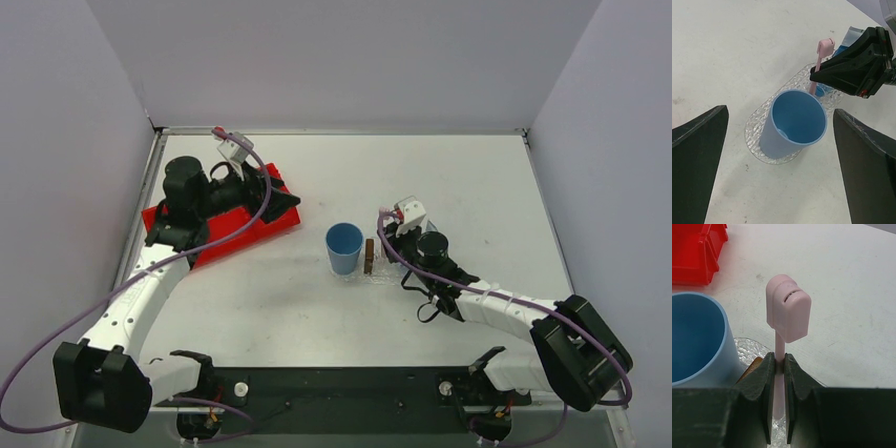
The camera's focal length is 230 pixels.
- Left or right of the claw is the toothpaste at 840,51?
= right
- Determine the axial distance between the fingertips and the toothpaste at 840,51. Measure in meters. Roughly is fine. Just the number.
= 0.22
